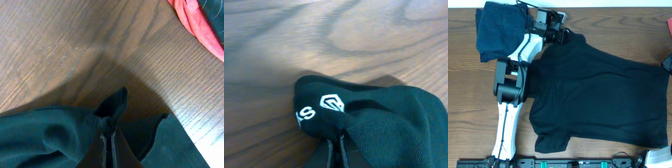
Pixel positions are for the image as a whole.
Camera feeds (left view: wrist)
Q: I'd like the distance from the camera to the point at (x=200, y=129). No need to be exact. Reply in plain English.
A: Depth: 0.20 meters.
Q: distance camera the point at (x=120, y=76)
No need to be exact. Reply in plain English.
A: Depth: 0.21 meters.
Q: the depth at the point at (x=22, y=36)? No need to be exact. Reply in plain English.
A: 0.23 meters.
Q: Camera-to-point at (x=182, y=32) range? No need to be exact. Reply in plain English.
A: Close to 0.19 meters.
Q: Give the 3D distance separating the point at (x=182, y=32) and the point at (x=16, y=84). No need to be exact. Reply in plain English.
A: Around 0.26 meters.
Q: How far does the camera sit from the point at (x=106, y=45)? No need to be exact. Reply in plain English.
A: It's roughly 0.21 meters from the lens.
